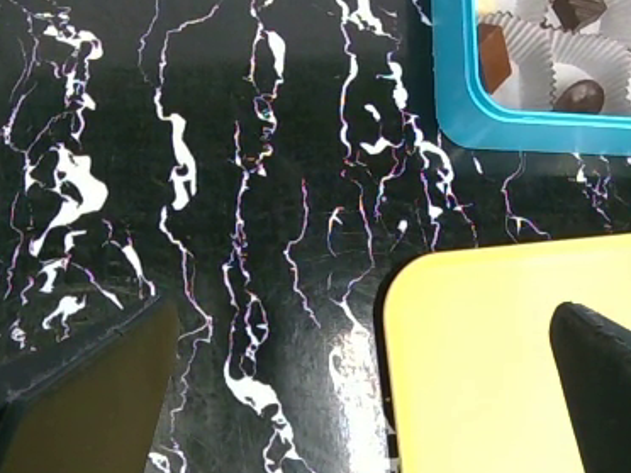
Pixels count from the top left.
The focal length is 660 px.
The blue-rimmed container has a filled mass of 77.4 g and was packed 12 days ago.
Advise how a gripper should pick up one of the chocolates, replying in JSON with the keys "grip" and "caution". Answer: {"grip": "close gently on opposite sides of the chocolate and lift straight up", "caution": "use light force so it isn't crushed or dented"}
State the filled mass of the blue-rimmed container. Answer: 77.4 g
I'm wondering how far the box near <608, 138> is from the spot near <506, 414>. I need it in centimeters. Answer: 16.6 centimetres
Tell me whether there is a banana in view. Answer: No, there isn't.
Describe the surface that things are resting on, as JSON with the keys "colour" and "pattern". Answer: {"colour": "black", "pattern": "white marble-like veins"}
